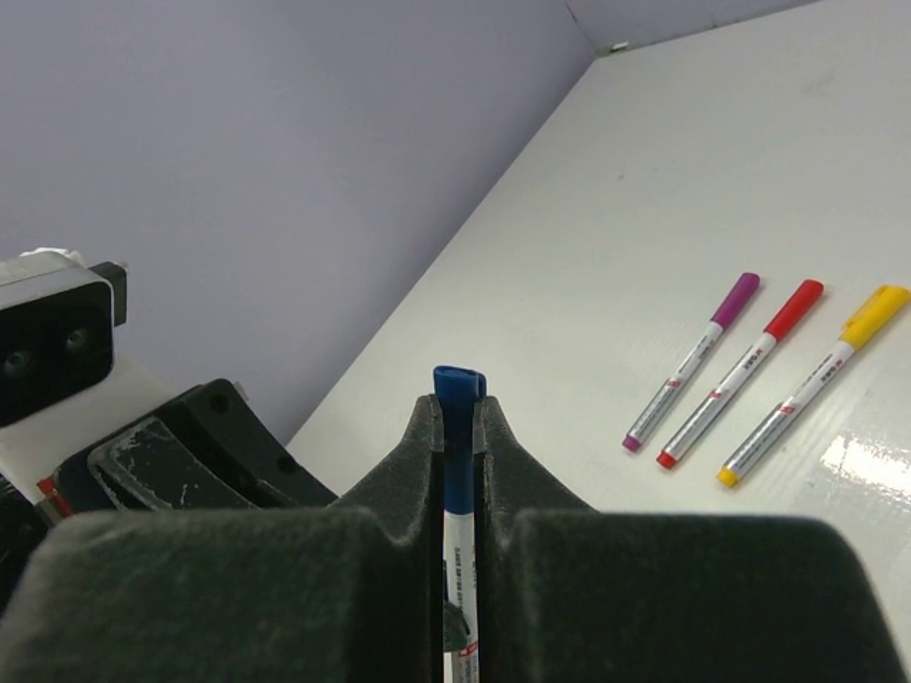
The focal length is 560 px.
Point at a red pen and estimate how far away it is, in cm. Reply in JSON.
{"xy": [807, 292], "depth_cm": 32.9}
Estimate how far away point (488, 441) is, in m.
0.107
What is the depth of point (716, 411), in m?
0.330
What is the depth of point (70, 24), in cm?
53.4
